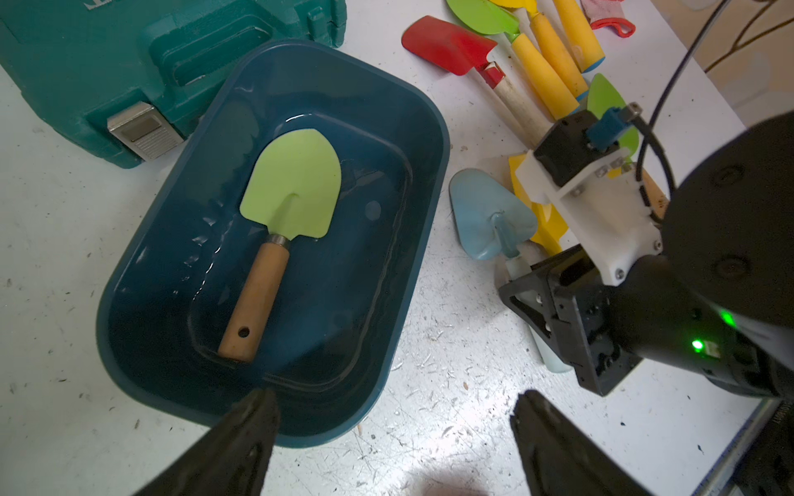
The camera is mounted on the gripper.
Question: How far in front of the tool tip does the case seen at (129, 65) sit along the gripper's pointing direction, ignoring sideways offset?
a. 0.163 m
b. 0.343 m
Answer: a

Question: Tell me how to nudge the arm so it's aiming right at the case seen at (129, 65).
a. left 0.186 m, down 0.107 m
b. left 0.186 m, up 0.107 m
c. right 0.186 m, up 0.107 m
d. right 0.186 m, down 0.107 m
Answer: b

